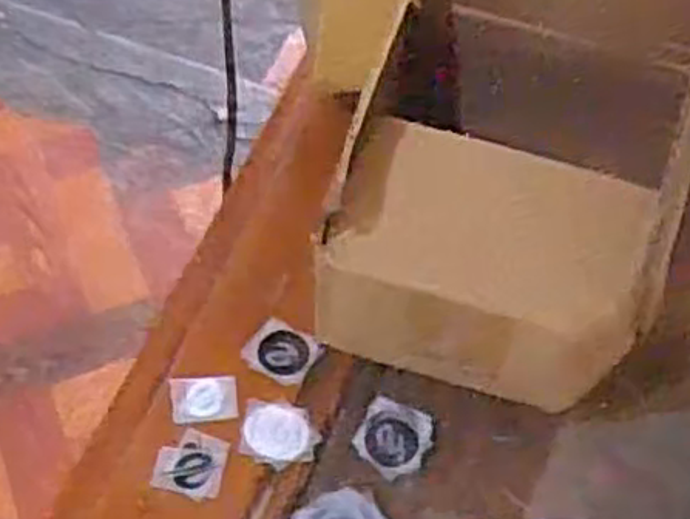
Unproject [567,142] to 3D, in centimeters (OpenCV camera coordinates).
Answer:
(9.5, -5.0, 45.7)

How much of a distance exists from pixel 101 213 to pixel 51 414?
283 mm

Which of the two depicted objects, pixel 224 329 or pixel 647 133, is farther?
pixel 224 329

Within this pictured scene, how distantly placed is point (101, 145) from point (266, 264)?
817 millimetres

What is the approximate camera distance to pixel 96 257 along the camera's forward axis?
1.271m

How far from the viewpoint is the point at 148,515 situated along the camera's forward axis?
44.2cm

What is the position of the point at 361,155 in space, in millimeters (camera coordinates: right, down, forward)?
(6, -41, 417)

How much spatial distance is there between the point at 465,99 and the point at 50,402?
792 mm

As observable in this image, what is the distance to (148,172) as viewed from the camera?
4.299ft

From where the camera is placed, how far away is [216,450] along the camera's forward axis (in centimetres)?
46.1

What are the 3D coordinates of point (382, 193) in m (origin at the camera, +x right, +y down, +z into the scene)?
(0.014, -0.026, 0.415)

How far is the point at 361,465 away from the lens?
46.6cm

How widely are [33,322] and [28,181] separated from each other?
0.644ft

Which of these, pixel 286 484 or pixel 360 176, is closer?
pixel 360 176

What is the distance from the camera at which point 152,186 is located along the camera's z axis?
1.314 meters

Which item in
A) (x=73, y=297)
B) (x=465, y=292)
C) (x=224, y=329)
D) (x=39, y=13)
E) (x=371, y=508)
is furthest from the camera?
(x=39, y=13)

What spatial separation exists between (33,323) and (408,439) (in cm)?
76.4

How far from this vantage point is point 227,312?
1.663 ft

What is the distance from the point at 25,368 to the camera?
1122 mm

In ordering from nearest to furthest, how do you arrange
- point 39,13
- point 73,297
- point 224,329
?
point 224,329, point 73,297, point 39,13

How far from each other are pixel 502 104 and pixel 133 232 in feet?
2.987

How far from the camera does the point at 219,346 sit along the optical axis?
0.493m
